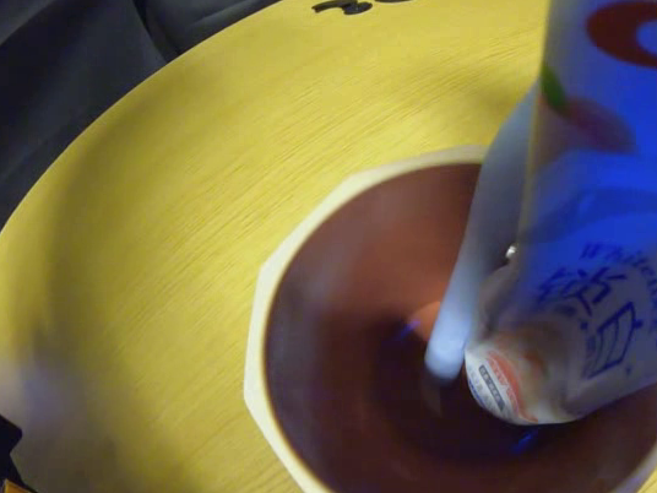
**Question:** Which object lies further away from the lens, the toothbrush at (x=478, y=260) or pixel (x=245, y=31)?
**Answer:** pixel (x=245, y=31)

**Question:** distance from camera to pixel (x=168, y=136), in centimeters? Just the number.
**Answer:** 33

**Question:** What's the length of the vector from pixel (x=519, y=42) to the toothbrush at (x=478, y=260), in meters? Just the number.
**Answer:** 0.28

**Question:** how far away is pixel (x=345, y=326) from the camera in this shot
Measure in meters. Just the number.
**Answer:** 0.11

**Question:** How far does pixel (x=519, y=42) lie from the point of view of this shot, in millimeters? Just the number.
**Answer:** 250

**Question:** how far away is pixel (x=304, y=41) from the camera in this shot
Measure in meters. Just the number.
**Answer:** 0.34

